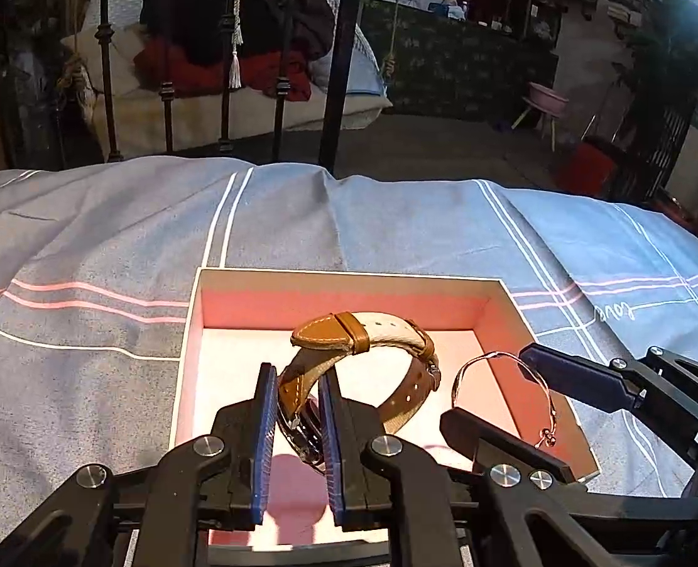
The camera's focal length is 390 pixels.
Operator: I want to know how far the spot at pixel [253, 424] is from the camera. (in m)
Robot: 0.087 m
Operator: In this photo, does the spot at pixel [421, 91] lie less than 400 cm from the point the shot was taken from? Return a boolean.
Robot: True
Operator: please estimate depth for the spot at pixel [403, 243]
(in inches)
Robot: 13.2 in
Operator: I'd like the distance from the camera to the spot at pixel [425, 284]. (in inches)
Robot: 9.3 in
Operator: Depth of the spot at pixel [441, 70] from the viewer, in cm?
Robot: 218.0 cm
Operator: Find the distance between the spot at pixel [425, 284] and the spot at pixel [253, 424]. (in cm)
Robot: 16.9 cm
